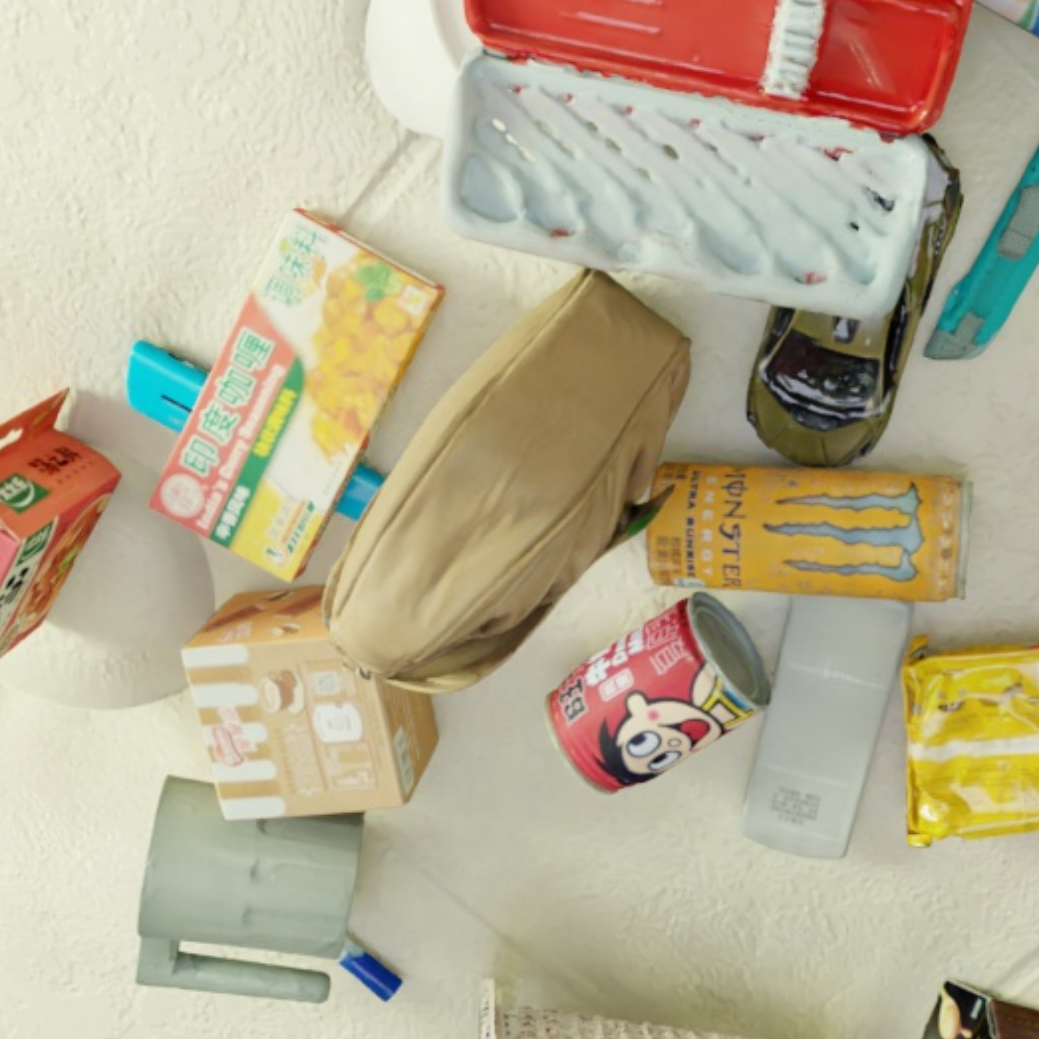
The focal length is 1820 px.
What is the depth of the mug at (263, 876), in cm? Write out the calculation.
Edge pixels: (142, 878), (351, 908)
True size ≈ 10.9 cm
Size in pixels = √((351 − 142)² + (908 − 878)²) = 211 px
Depth = focal length × true size / size in pixels = 1820 × 10.9 / 211 = 94.0 cm
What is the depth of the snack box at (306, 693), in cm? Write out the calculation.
Edge pixels: (193, 703), (433, 703)
True size ≈ 11.8 cm
Size in pixels = 433 − 193 = 240 px
Depth = focal length × true size / size in pixels = 1820 × 11.8 / 240 = 89.5 cm
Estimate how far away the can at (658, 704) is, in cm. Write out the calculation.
Edge pixels: (563, 755), (750, 635)
True size ≈ 10.7 cm
Size in pixels = √((750 − 563)² + (755 − 635)²) = 222 px
Depth = focal length × true size / size in pixels = 1820 × 10.7 / 222 = 87.7 cm
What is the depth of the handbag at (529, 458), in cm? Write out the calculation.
Edge pixels: (672, 323), (351, 665)
True size ≈ 20.0 cm
Size in pixels = √((672 − 351)² + (665 − 323)²) = 469 px
Depth = focal length × true size / size in pixels = 1820 × 20.0 / 469 = 77.6 cm
